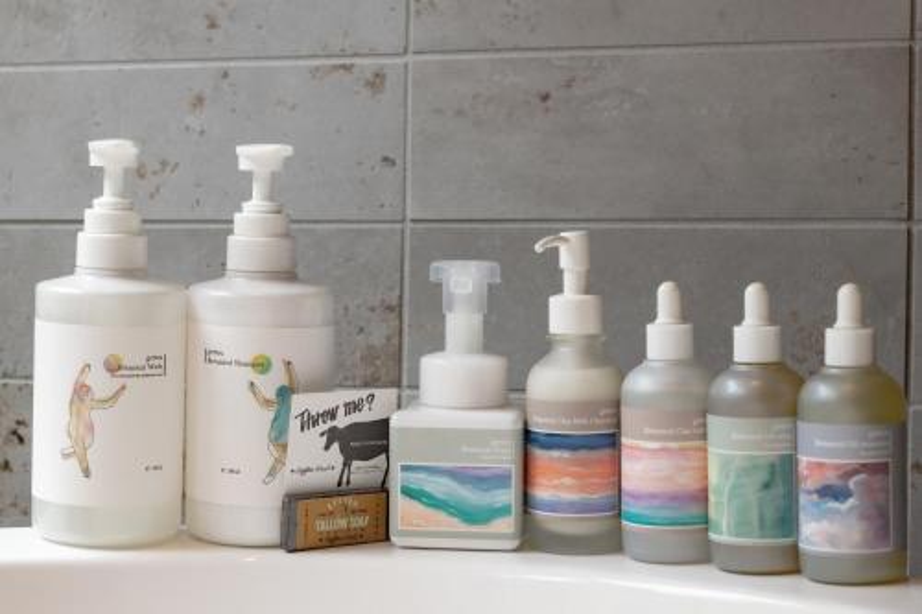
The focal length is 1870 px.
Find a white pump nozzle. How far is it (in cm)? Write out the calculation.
Pixel: (463, 342)
Opposite edges: (461, 408), (465, 260)
Size in pixels = sqrt((465 - 461)^2 + (408 - 260)^2) = 148 px
Real size: about 7.9 cm
Depth = focal length * real size / size in pixels = 1870 * 7.9 / 148 = 99.8 cm
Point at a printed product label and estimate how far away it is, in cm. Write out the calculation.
Pixel: (107, 415)
Opposite edges: (106, 327), (109, 504)
Size in pixels = sqrt((109 - 106)^2 + (504 - 327)^2) = 177 px
Real size: about 9.3 cm
Depth = focal length * real size / size in pixels = 1870 * 9.3 / 177 = 98.3 cm
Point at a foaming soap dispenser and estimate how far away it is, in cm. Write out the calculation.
Pixel: (109, 380)
Opposite edges: (106, 546), (113, 141)
Size in pixels = sqrt((113 - 106)^2 + (546 - 141)^2) = 405 px
Real size: about 21.4 cm
Depth = focal length * real size / size in pixels = 1870 * 21.4 / 405 = 98.8 cm
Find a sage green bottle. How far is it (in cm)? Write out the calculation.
Pixel: (852, 461)
Opposite edges: (849, 284), (852, 583)
Size in pixels = sqrt((852 - 849)^2 + (583 - 284)^2) = 299 px
Real size: about 14.8 cm
Depth = focal length * real size / size in pixels = 1870 * 14.8 / 299 = 92.6 cm
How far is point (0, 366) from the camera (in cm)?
120.3
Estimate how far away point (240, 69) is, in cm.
117.6
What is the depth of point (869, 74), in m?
1.095
